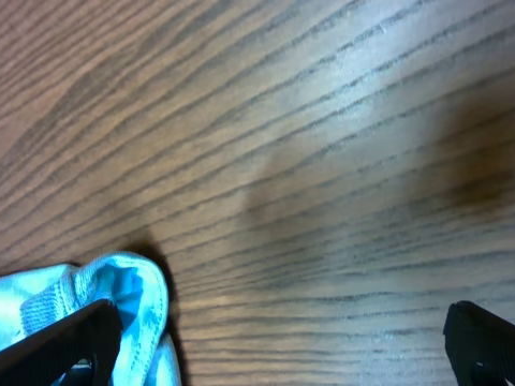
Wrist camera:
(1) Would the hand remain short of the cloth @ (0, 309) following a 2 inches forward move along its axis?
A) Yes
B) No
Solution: A)
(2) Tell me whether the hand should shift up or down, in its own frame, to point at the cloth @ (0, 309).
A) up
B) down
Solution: B)
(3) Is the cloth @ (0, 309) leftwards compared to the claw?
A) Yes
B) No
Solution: A)
